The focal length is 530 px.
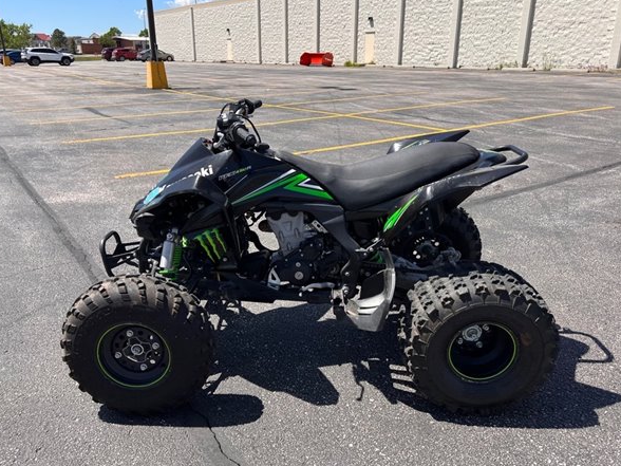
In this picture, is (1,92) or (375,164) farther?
(1,92)

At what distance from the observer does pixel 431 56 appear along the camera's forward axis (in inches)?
1475

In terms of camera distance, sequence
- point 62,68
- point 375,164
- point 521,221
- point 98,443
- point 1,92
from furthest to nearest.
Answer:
point 62,68 > point 1,92 > point 521,221 > point 375,164 > point 98,443

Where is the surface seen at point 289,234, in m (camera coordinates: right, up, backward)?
(-0.11, -0.01, -2.93)

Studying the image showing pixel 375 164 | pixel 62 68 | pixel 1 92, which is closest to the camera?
pixel 375 164

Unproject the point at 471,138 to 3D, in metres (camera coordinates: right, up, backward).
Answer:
(2.84, 1.66, -9.40)

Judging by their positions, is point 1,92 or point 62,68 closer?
point 1,92

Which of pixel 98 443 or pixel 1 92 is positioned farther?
pixel 1 92

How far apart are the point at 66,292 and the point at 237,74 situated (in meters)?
29.4

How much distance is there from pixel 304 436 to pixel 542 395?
1278 mm

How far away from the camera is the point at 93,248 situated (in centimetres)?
480

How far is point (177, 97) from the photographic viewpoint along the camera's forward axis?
1711 cm

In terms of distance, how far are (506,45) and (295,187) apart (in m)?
34.1

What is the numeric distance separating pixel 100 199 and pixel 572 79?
22788 millimetres

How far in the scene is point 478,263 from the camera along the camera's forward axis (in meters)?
2.87

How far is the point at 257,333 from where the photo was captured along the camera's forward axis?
11.3ft

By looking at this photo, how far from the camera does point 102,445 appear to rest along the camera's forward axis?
98.0 inches

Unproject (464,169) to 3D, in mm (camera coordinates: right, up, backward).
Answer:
(835, 344, -2894)

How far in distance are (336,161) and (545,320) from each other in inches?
224

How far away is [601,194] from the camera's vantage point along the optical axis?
6321mm

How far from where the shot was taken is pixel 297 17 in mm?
49113

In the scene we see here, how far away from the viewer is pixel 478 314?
2526 millimetres

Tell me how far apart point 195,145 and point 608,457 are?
2.49 meters
